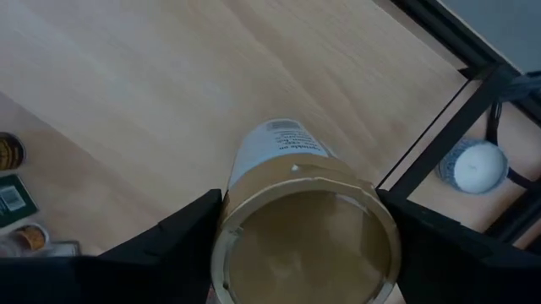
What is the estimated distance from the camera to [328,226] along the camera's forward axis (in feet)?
0.271

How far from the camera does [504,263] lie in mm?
54

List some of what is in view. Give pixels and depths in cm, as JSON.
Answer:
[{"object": "tan jar", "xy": [300, 221], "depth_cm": 8.2}]

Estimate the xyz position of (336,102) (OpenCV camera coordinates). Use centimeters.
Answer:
(4.3, -3.4, 18.5)

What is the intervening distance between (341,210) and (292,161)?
21 millimetres

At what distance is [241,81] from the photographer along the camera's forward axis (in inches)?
7.31

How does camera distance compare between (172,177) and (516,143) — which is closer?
(172,177)

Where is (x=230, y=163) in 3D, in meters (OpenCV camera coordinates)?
(-0.030, 0.007, 0.196)

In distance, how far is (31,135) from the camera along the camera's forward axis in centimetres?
35.1

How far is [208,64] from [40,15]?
0.117 meters

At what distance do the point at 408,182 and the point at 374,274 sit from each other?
0.089m

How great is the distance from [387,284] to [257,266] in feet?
0.135

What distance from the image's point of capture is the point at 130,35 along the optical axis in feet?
0.600

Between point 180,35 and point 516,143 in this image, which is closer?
point 180,35

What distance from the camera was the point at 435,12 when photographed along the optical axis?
302 mm

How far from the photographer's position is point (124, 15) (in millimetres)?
181

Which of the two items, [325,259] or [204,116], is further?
[204,116]

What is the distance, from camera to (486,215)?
34.6 cm
